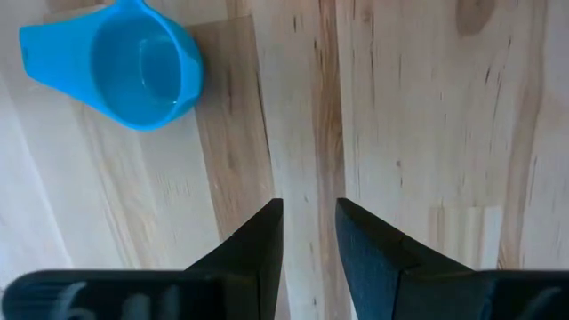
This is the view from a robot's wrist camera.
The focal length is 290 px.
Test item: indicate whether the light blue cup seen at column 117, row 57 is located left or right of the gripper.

Left

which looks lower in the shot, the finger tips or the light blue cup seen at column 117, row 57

The finger tips

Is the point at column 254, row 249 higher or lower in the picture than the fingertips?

Lower

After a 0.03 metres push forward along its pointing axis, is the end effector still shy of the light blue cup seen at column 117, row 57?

Yes

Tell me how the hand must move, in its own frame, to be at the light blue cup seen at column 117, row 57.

0.103 metres to the left / 0.056 metres up / 0.070 metres forward

